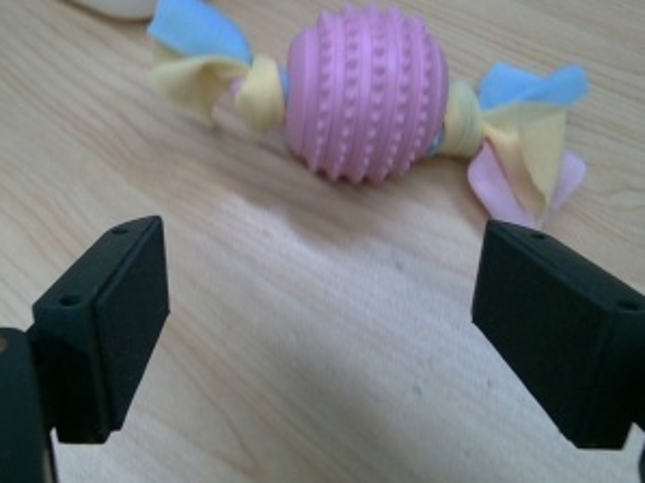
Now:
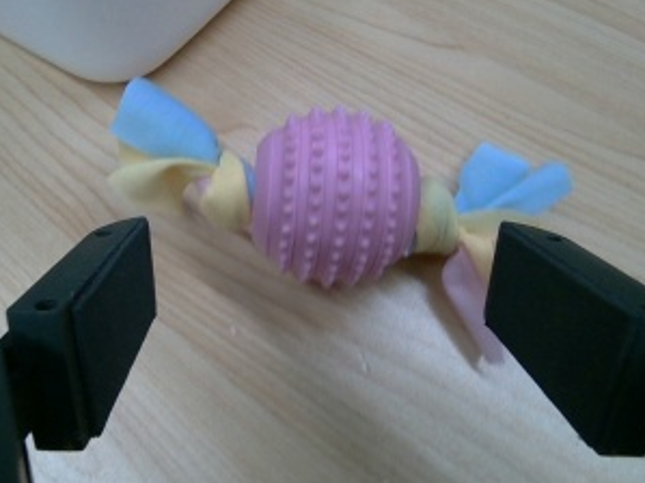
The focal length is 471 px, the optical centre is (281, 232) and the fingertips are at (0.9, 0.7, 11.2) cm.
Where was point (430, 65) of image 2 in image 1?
[442, 5]
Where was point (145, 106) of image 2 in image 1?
[180, 8]
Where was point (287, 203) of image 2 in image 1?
[323, 98]
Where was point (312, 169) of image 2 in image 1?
[348, 63]
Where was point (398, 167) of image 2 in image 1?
[428, 63]
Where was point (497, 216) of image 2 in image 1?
[520, 110]
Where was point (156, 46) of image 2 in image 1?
out of view
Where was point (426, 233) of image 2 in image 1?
[452, 130]
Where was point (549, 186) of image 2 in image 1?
[567, 84]
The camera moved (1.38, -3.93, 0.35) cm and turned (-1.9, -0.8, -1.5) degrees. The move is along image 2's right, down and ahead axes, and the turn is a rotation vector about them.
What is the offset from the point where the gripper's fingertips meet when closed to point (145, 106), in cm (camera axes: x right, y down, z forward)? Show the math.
Same point in image 1: (180, 8)
Lens distortion: small
Corrected for the turn = (180, 8) rotated by (1.9, 0.8, 1.5) degrees = (191, -13)
Disparity in y = -13 - 106 = -119 px
Pixels from centre = -13 - 232 = -245 px
Depth = (focal length × move down - pixels from centre × move ahead) / disparity = (471 × (-3.93) - (-245) × 0.35) / (-119) = (-1851.03 - (-85.75)) / (-119) = -1765.28 / (-119) = 14.8 cm
Right of the camera = (x - centre x) × depth / focal length = (145 - 281) × 14.8 / 471 = -4.3 cm
Down from the camera = (y - centre y) × depth / focal length = (106 - 232) × 14.8 / 471 = -4.0 cm
From the fingertips = (right, down, depth) - fingertips = (-4.3, -4.0, 14.8) - (0.9, 0.7, 11.2) = (-5.2, -4.7, 3.6) cm
Is that point where the fingertips would close? no
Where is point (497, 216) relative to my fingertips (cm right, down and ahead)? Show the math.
Same point in image 1: (520, 110)
Lens distortion: small
Corrected for the turn = (520, 110) rotated by (1.9, 0.8, 1.5) degrees = (534, 99)
Disparity in y = 99 - 216 = -117 px
Pixels from centre = 99 - 232 = -133 px
Depth = (focal length × move down - pixels from centre × move ahead) / disparity = (471 × (-3.93) - (-133) × 0.35) / (-117) = (-1851.03 - (-46.55)) / (-117) = -1804.48 / (-117) = 15.4 cm
Right of the camera = (x - centre x) × depth / focal length = (497 - 281) × 15.4 / 471 = 7.1 cm
Down from the camera = (y - centre y) × depth / focal length = (216 - 232) × 15.4 / 471 = -0.5 cm
From the fingertips = (right, down, depth) - fingertips = (7.1, -0.5, 15.4) - (0.9, 0.7, 11.2) = (6.2, -1.2, 4.2) cm
Is that point where the fingertips would close? no
